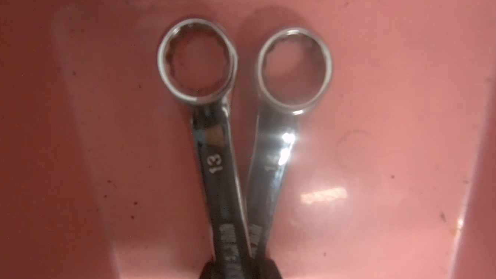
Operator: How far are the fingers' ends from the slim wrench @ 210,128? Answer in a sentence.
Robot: Distance from the claw tips to the slim wrench @ 210,128 is estimated at 5.3 cm.
